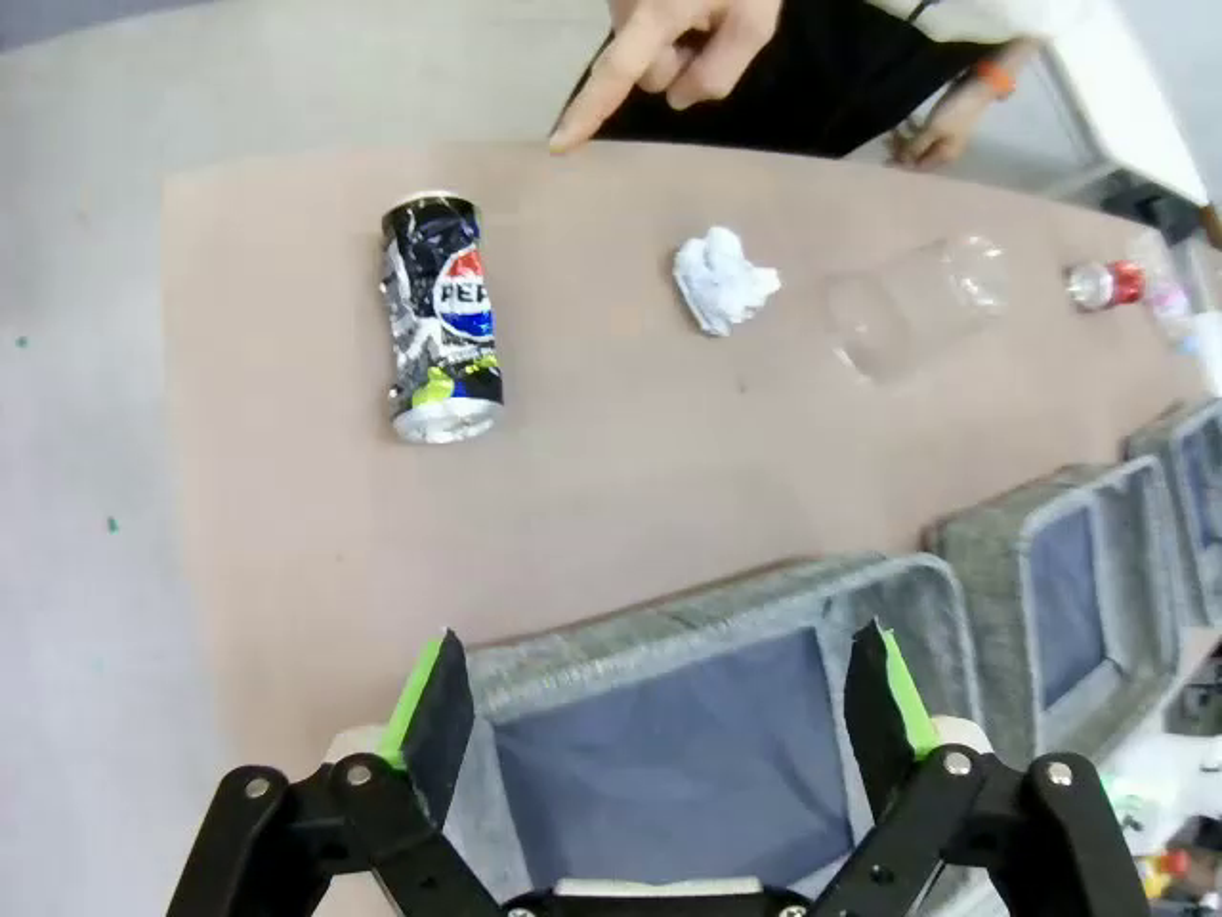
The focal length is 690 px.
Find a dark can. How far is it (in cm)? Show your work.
Pixel: (443, 316)
Endpoints: (431, 191), (449, 443)
Apparent span = sqrt((449 - 431)^2 + (443 - 191)^2) = 253 px
True span ≈ 12.3 cm
Distance from the camera = focal length * true span / apparent span = 690 * 12.3 / 253 = 33.5 cm
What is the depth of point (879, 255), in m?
0.484
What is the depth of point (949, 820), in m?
0.081
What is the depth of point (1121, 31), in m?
1.050
